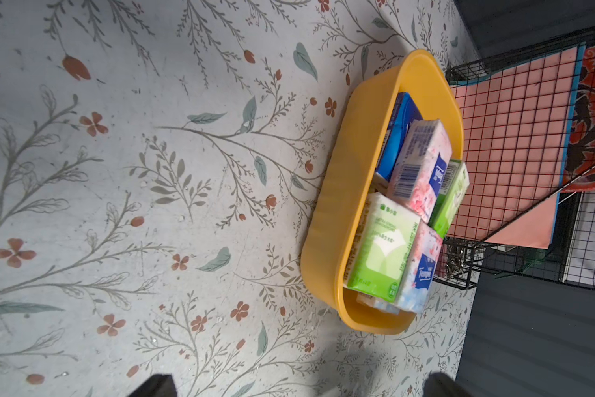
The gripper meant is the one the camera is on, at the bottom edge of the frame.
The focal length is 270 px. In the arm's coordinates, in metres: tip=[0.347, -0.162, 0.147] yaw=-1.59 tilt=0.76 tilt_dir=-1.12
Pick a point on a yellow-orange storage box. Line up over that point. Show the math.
Yellow-orange storage box: pixel (330, 229)
Going straight down, the gripper lands at: (179, 288)
Gap right in the image ~ 0.113 m
Gap up in the image ~ 0.035 m
Image right, in the arm's axes = (cos(yaw), sin(yaw)) = (cos(-1.59), sin(-1.59)) = (-0.019, -1.000)
Image up, in the arm's axes = (-sin(yaw), cos(yaw)) = (1.000, -0.019)
Move = gap right * image right + gap up * image up = 0.113 * (-0.019, -1.000) + 0.035 * (1.000, -0.019) = (0.033, -0.114) m
Goal = tip + move = (0.347, -0.162) + (0.033, -0.114) = (0.380, -0.276) m
Length of the move = sqrt(0.033**2 + (-0.114)**2) = 0.119 m
Lined up before the move (within 0.02 m)? 0.119 >= 0.02, so no
